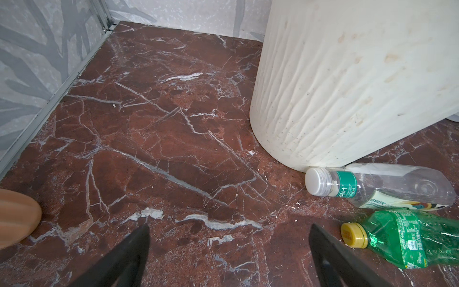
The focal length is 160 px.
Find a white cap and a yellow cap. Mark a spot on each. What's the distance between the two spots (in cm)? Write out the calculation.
White cap: pixel (316, 182), depth: about 23.7 cm
Yellow cap: pixel (355, 235), depth: about 22.1 cm
Difference in the image plane: about 7.9 cm
Depth difference = 23.7 - 22.1 = 1.6 cm
Straight-line distance = sqrt(difference in the image plane^2 + depth difference^2) = sqrt(7.9^2 + 1.6^2) = 8.1 cm
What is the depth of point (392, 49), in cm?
11.0
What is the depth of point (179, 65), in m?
0.393
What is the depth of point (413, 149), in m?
0.345
